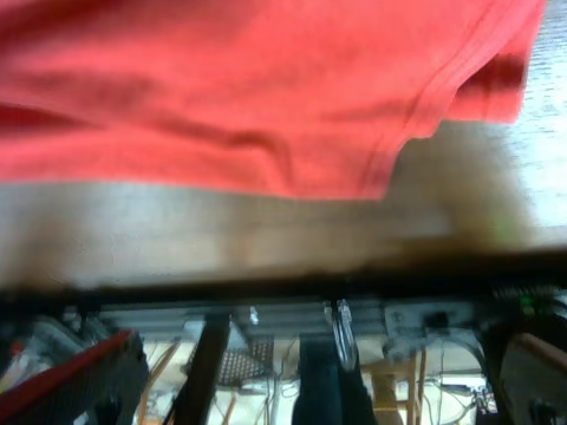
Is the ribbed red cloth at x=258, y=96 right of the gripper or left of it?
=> left
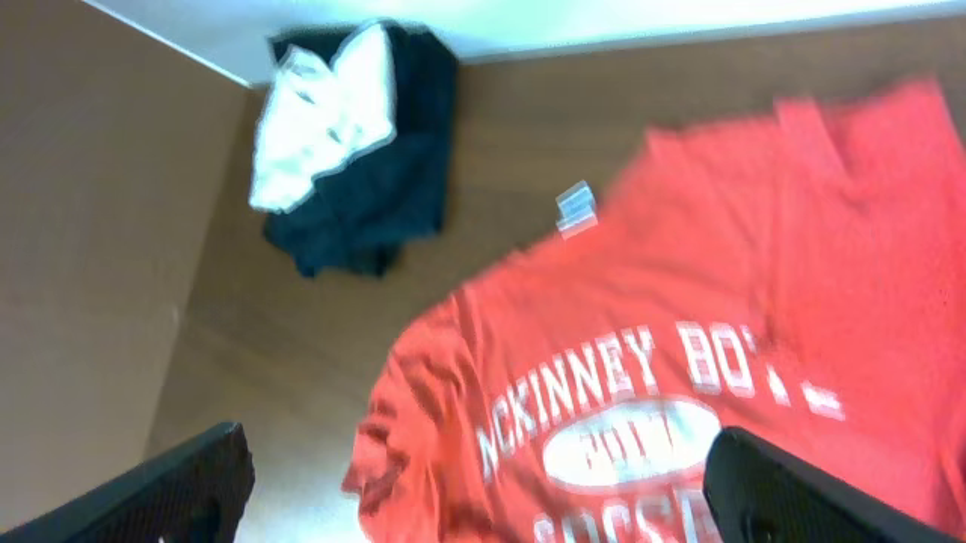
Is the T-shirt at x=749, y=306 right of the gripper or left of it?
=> right
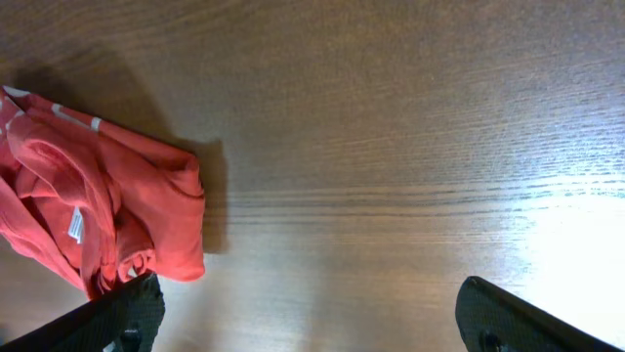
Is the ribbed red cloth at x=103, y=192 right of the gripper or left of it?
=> left
